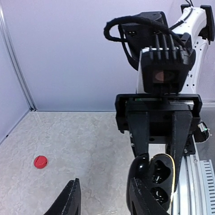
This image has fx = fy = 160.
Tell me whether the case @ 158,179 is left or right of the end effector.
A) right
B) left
A) right
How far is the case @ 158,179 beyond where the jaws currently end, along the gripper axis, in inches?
0.6 in
